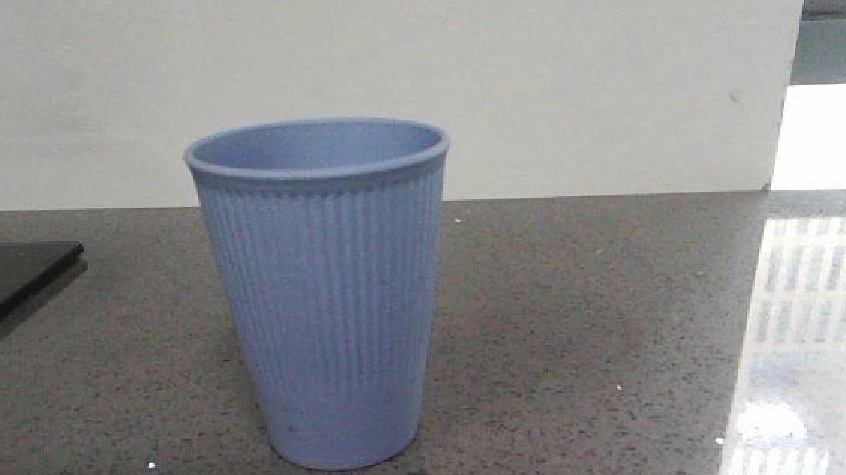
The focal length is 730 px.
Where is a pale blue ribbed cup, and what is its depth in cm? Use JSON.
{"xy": [323, 207], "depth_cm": 20.2}
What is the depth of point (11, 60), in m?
0.521
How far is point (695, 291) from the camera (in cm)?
38.7
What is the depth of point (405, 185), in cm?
20.9
